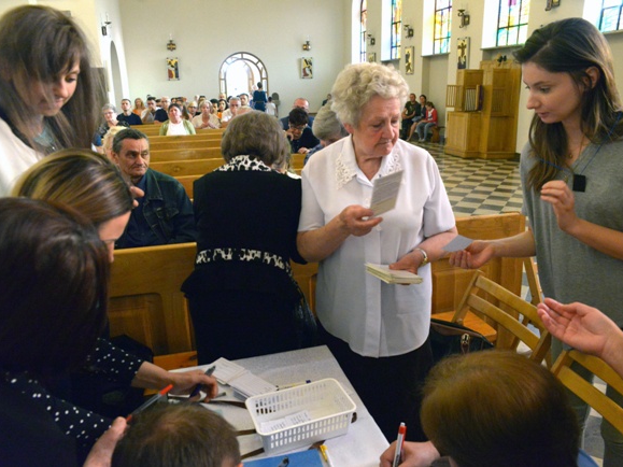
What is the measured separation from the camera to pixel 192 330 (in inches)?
103

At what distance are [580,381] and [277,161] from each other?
4.41 ft

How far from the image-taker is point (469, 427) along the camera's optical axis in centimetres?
90

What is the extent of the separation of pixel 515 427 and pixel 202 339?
1.40 m

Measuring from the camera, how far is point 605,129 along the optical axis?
150 centimetres

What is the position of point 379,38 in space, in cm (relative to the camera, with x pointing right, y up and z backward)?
(251, 722, -1767)

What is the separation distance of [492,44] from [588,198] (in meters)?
11.5

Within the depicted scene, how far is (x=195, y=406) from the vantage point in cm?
105

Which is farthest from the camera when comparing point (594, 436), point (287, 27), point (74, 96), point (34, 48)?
point (287, 27)

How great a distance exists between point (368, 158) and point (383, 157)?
0.19ft

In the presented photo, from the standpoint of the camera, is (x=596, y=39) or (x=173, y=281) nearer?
(x=596, y=39)

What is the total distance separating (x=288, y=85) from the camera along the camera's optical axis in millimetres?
21603

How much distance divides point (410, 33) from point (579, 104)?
49.5 feet

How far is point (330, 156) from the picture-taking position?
1.86 m

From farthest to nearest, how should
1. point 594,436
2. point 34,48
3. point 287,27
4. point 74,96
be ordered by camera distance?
point 287,27, point 594,436, point 74,96, point 34,48

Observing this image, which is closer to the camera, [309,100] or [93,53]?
[93,53]

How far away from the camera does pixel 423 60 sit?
14853 mm

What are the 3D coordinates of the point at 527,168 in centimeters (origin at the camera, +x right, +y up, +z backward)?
(82, 25, -178)

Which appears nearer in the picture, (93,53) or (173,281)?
(93,53)

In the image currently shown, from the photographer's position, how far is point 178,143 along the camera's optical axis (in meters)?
6.85

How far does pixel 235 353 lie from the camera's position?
1.97 meters

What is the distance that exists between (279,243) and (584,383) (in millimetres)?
1145

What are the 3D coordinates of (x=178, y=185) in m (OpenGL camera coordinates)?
(-0.86, 0.31, -3.12)
